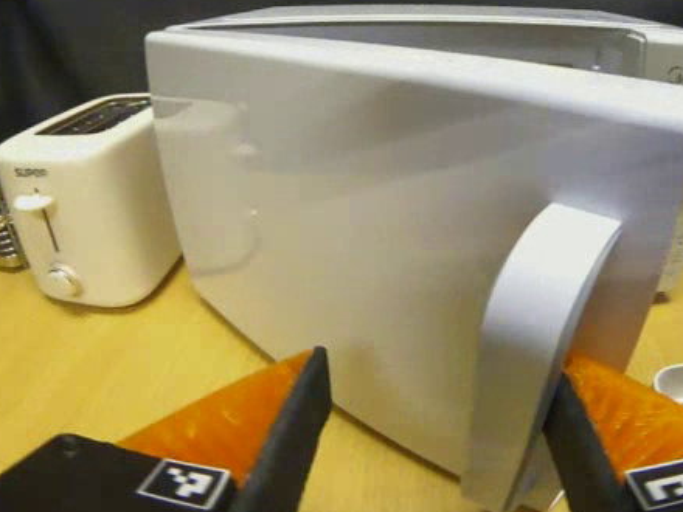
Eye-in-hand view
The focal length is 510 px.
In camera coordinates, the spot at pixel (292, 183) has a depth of 199 millimeters.
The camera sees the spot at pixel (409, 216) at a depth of 156 millimeters.
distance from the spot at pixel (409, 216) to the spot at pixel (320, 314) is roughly 95 millimeters
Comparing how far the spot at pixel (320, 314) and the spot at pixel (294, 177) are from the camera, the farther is the spot at pixel (320, 314).
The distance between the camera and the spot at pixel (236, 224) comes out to 262 millimeters.
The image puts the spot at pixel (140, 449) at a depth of 101 millimeters.
